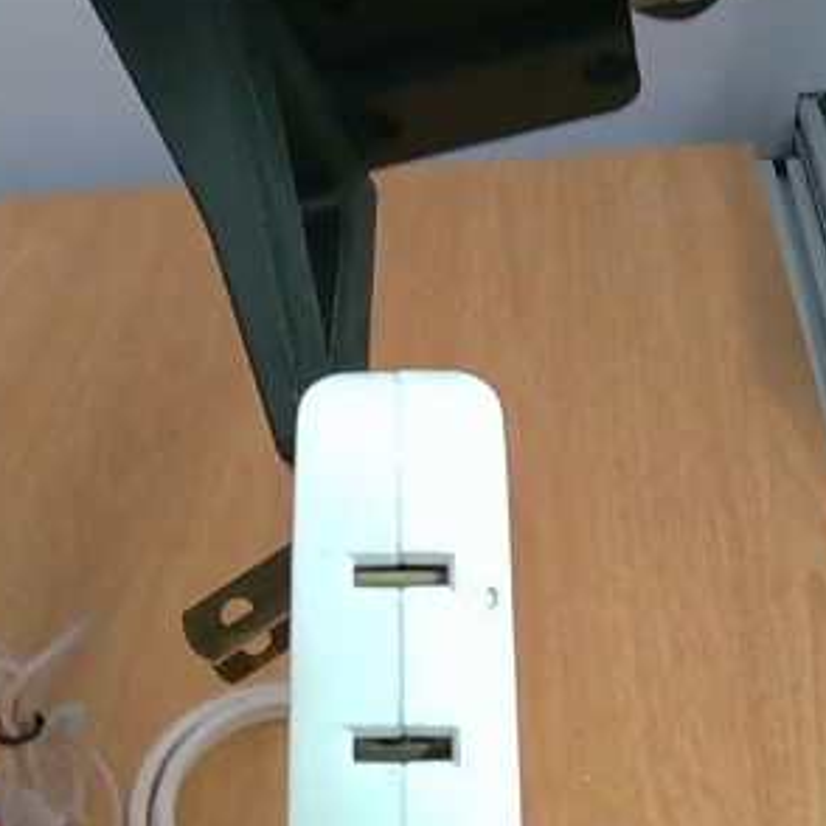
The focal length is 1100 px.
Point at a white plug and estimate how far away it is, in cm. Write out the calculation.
Position in the image: (405, 799)
Endpoints: (290, 719), (515, 719)
Apparent size = 515 − 290 = 225 px
Physical size ≈ 1.6 cm
Depth = focal length × physical size / apparent size = 1100 × 1.6 / 225 = 7.8 cm
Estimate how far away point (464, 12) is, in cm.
17.0
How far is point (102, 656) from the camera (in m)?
0.471
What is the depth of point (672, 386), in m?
0.544
